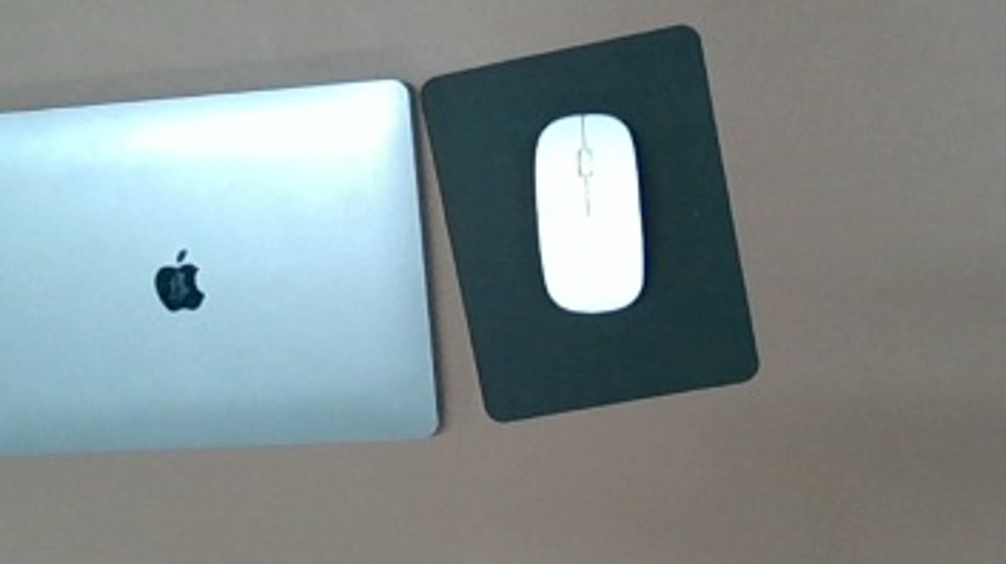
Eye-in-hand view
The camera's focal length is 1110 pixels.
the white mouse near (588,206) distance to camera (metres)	0.62
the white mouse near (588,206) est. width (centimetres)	6
